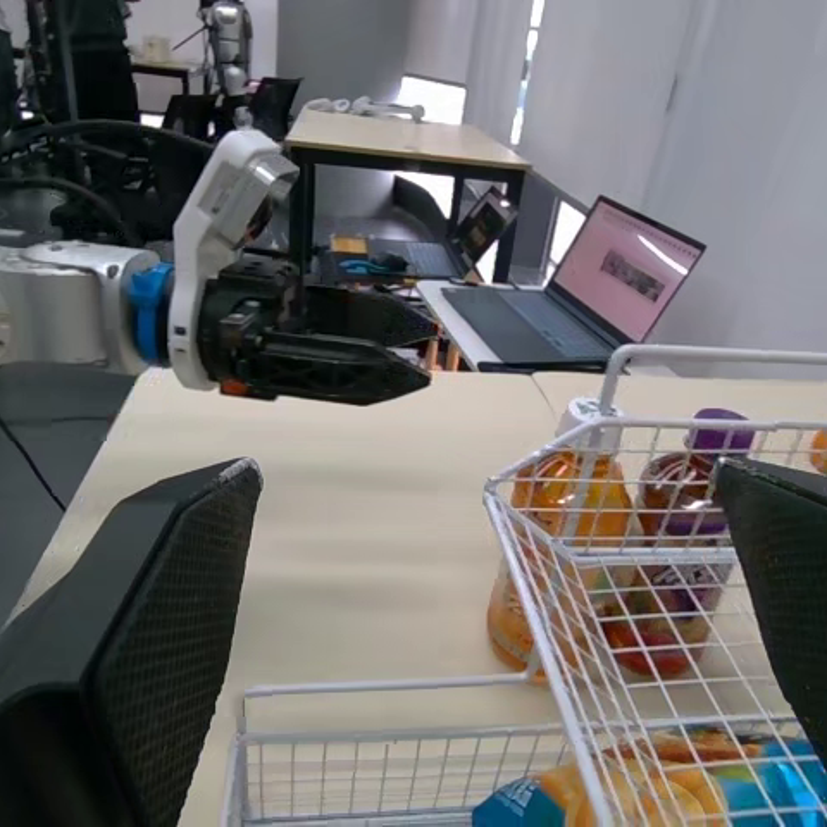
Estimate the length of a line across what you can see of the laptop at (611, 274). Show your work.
Real span ≈ 36.1 cm
Endpoints: (489, 347), (682, 233)
Apparent span = √((682 - 489)² + (347 - 233)²) = 224 px
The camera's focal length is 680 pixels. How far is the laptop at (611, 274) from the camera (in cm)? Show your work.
Depth = focal length × real span / apparent span = 680 × 36.1 / 224 = 109.6 cm
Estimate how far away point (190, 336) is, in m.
0.295
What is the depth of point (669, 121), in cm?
131.4
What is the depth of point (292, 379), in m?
0.301
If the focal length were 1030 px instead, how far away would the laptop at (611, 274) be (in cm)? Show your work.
Depth = focal length × real span / apparent span = 1030 × 36.1 / 224 = 166.0 cm
